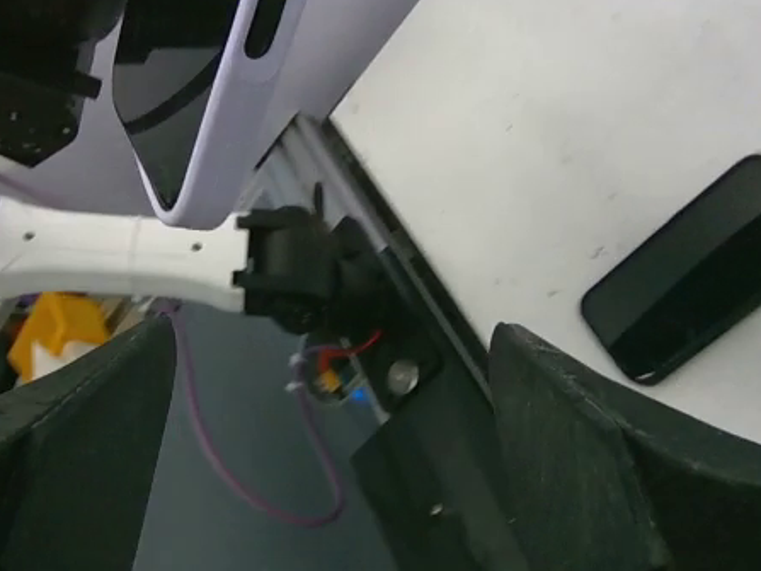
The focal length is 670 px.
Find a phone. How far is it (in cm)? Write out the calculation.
Location: (755, 229)
Edge pixels: (674, 217), (746, 314)
Apparent span = sqrt((746 - 674)^2 + (314 - 217)^2) = 121 px
Physical span: about 7.3 cm
Distance from the camera = focal length * physical span / apparent span = 670 * 7.3 / 121 = 40.4 cm
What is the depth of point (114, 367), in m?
0.109
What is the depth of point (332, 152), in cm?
73.0
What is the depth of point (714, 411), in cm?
38.2
